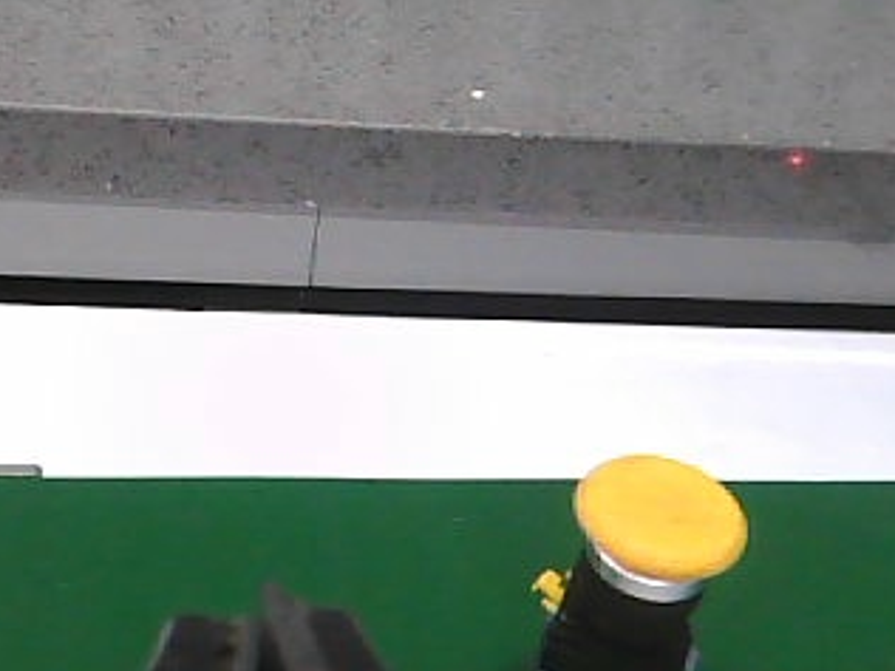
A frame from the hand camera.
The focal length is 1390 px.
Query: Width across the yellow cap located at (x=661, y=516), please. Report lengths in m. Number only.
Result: 0.038
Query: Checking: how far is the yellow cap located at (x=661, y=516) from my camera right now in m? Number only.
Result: 0.318
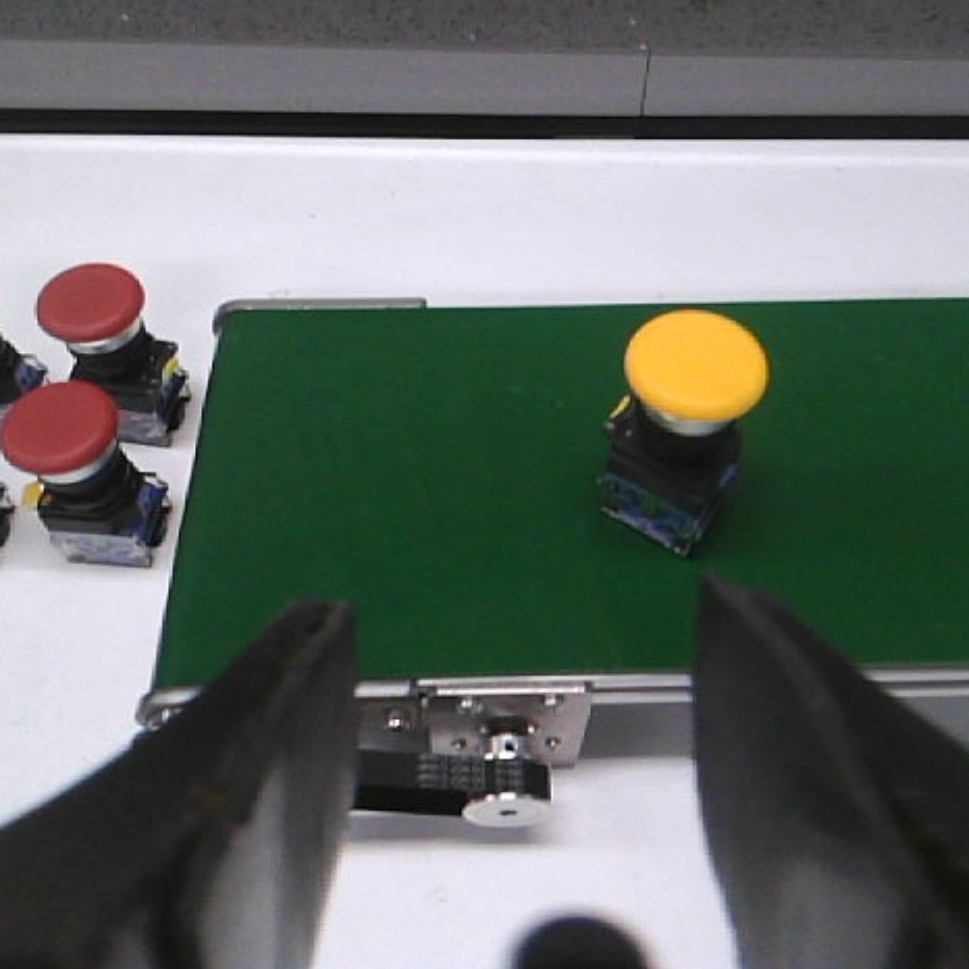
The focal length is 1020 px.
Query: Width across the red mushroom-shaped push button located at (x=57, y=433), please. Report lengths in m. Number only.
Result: 0.036
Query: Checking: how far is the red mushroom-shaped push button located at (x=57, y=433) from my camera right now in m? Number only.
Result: 0.340
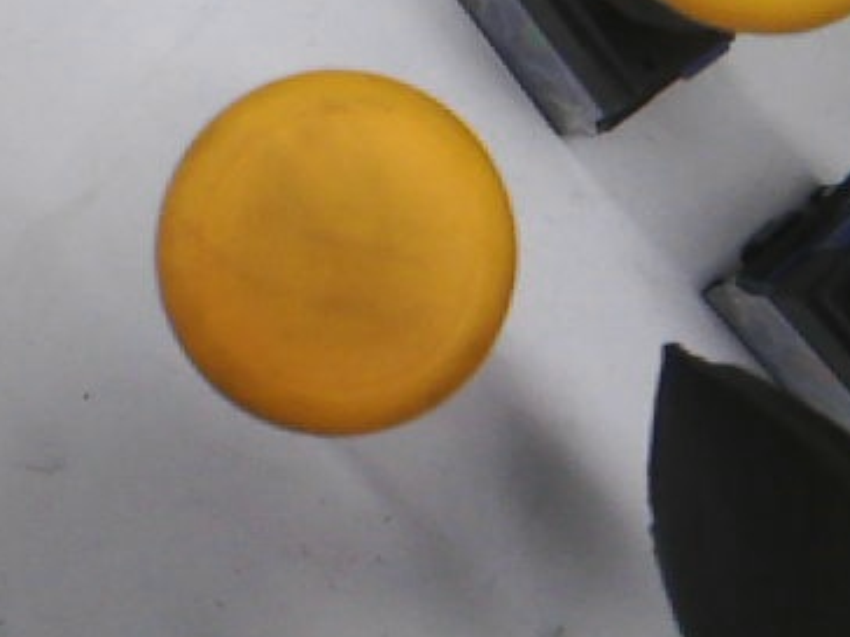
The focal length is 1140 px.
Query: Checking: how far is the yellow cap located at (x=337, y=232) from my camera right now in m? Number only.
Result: 0.118
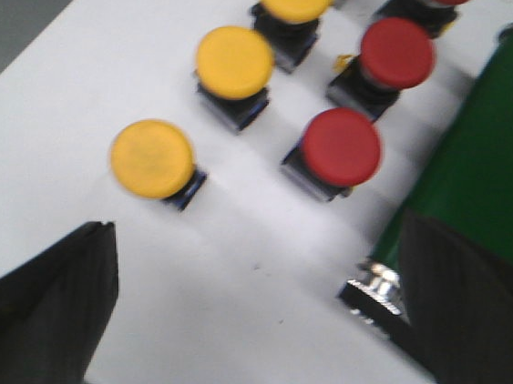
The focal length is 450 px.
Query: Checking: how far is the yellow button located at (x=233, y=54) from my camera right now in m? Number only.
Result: 0.219
